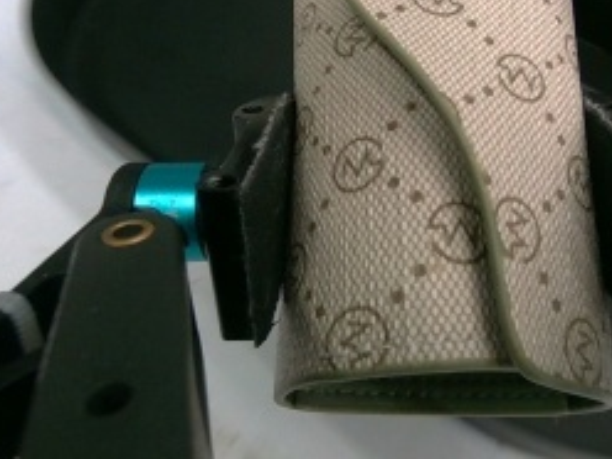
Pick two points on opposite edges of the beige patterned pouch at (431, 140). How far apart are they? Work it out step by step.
True size ≈ 5.1 cm
Opposite edges: (299, 140), (583, 140)
Size in pixels = 583 − 299 = 284 px
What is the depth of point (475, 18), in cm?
9.6
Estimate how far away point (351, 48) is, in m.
0.097
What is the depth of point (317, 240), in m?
0.090
